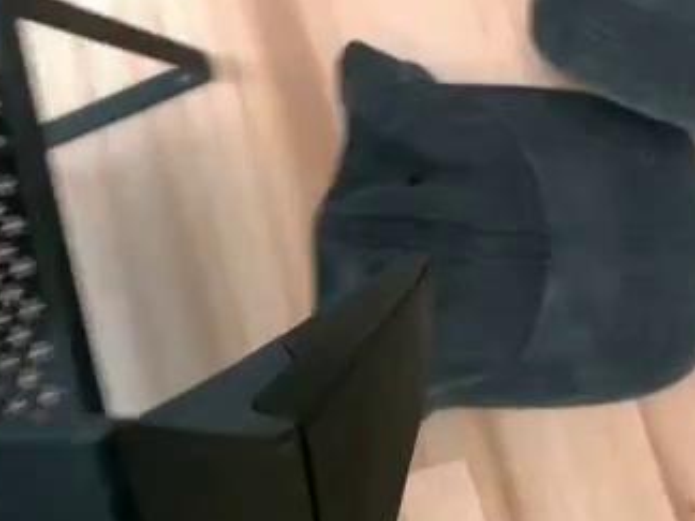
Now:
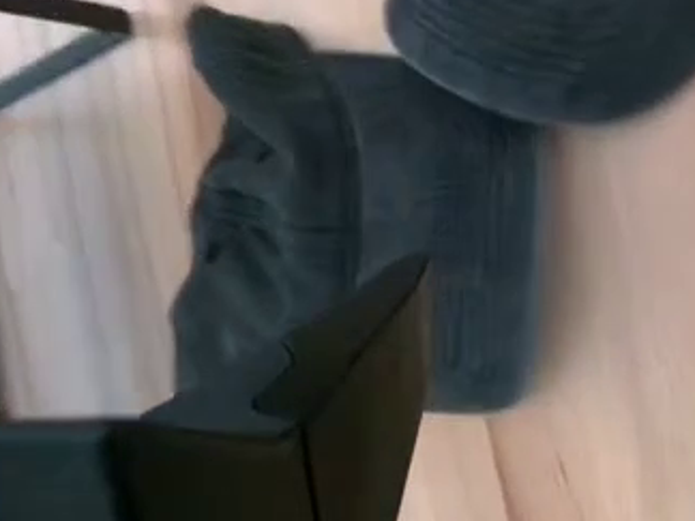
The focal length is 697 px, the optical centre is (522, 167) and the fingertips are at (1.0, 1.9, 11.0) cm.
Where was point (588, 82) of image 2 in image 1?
out of view
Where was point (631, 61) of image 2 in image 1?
out of view
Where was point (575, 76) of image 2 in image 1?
out of view
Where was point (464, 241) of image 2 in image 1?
[649, 236]
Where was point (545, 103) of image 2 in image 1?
out of view
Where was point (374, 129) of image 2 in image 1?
[541, 146]
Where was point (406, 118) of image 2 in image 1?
[571, 136]
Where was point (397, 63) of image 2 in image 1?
[538, 90]
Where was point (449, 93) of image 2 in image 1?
[625, 110]
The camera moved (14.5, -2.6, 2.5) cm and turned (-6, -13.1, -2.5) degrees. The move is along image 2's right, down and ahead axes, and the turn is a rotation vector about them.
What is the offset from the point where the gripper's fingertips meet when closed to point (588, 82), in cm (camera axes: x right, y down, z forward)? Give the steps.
Same point in image 1: out of view, so can't triangulate
Depth by eye ≈ 25.3 cm
Right of the camera = (x − centre x) × depth ÷ focal length = (588 − 522) × 25.3 ÷ 697 = 2.4 cm
Down from the camera = (y − centre y) × depth ÷ focal length = (82 − 167) × 25.3 ÷ 697 = -3.1 cm
Offset = (right, down, depth) − fingertips = (2.4, -3.1, 25.3) − (1.0, 1.9, 11.0) = (1.4, -5.0, 14.3) cm
Between the fingers? no
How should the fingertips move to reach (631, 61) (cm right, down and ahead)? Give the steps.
Same point in image 1: out of view, so can't triangulate
Depth by eye ≈ 25.0 cm
Right of the camera = (x − centre x) × depth ÷ focal length = (631 − 522) × 25.0 ÷ 697 = 3.9 cm
Down from the camera = (y − centre y) × depth ÷ focal length = (61 − 167) × 25.0 ÷ 697 = -3.8 cm
Offset = (right, down, depth) − fingertips = (3.9, -3.8, 25.0) − (1.0, 1.9, 11.0) = (2.9, -5.7, 14.0) cm
Between the fingers? no
